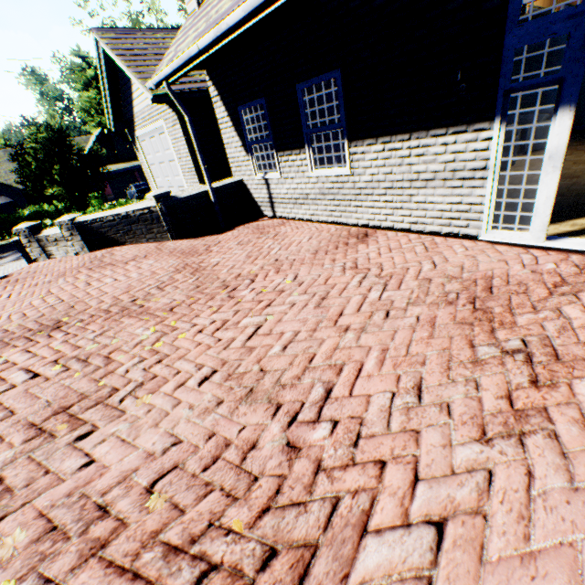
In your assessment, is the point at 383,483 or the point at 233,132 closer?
the point at 383,483

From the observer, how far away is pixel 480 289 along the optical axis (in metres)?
3.31

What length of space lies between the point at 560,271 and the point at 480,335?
1646mm

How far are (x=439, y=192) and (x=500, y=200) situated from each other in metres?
1.95

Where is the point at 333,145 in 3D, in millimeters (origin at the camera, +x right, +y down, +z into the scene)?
(810, -2923, 5828)

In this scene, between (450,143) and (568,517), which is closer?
(568,517)

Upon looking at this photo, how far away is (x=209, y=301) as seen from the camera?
13.6 feet

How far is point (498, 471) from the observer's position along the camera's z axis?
5.55ft

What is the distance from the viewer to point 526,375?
7.29 ft

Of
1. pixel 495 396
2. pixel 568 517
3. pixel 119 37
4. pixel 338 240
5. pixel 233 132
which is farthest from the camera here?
pixel 119 37

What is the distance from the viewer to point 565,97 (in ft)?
10.0

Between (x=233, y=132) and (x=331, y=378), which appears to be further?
(x=233, y=132)

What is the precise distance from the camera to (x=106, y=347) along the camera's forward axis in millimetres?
3443

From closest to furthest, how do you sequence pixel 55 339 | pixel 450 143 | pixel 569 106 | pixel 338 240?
1. pixel 569 106
2. pixel 55 339
3. pixel 450 143
4. pixel 338 240

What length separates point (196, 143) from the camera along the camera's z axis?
22.2 ft

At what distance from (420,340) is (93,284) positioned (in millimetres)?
5415

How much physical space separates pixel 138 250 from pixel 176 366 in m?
4.69

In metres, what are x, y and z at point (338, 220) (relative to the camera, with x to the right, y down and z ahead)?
(0.97, -1.51, 6.14)

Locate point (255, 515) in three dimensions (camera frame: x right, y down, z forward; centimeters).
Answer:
(-22, 130, 170)

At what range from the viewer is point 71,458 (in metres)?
2.21

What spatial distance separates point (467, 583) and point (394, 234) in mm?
4693

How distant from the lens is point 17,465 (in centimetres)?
222

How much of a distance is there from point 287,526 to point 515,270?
3.68 meters
